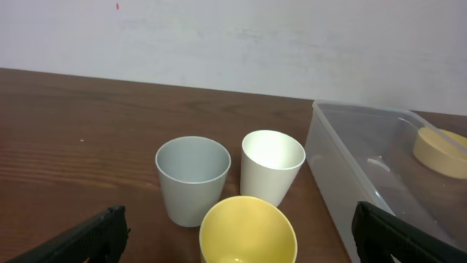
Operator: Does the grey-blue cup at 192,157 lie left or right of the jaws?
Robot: Left.
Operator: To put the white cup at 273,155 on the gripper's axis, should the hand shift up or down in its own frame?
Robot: Down.
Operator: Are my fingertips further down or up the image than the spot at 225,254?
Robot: Up.
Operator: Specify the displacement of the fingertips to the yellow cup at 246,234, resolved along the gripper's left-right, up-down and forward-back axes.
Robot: 0.5 inches to the right, 4.5 inches down, 3.5 inches forward.
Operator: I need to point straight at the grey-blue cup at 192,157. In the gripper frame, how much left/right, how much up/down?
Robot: 2.1 inches to the left, 3.2 inches down.
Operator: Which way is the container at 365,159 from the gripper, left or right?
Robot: Right.
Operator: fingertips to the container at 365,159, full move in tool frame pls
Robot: 9.5 inches to the right, 6.5 inches down, 11.7 inches forward.
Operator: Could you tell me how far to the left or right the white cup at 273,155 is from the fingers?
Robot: 2.0 inches to the right.
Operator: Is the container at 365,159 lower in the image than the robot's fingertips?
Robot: No.
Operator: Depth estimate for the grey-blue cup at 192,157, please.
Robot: 11.3 inches.
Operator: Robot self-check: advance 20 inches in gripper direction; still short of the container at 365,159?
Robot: No.
